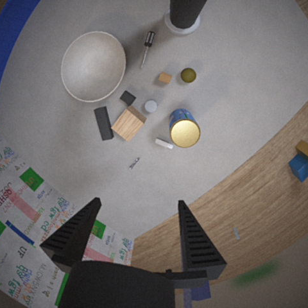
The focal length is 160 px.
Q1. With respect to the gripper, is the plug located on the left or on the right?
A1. right

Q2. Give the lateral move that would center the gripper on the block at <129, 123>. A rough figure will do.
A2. left: 6cm

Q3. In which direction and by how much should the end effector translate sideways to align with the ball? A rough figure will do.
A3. right: 8cm

